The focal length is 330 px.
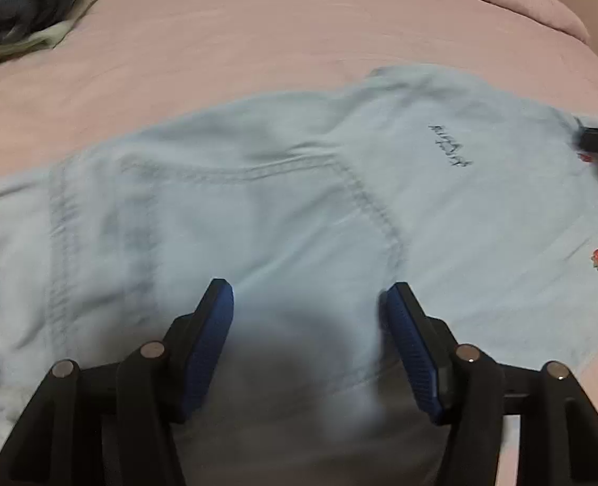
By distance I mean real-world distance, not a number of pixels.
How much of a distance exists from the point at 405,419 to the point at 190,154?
0.147m

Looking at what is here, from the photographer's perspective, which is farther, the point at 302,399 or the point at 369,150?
the point at 369,150

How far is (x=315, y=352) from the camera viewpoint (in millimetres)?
115

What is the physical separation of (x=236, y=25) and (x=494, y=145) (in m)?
0.224

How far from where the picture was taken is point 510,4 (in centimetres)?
42.5

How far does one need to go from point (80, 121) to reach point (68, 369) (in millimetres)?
153

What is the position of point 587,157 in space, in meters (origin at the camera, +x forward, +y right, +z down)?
(0.209, 0.275, -0.072)

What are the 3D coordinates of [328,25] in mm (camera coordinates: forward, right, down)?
(240, 25, -191)

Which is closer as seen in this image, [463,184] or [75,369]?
[75,369]

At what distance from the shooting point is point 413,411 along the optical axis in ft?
0.355

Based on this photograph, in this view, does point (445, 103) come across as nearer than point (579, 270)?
No

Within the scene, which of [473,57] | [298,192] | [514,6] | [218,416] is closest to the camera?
[218,416]

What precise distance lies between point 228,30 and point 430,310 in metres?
0.246

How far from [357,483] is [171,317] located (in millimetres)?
92

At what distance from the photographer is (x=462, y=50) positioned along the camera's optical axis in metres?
0.263

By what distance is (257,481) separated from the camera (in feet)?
0.297

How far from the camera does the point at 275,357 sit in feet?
0.368

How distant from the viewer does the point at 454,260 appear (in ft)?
0.464

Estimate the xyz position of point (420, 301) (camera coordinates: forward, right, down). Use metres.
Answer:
(0.130, 0.051, 0.026)

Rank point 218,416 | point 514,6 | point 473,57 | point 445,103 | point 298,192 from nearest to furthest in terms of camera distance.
point 218,416 < point 298,192 < point 445,103 < point 473,57 < point 514,6

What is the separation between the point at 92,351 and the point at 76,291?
1.00 inches

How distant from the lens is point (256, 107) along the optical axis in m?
0.157

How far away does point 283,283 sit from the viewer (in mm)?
125
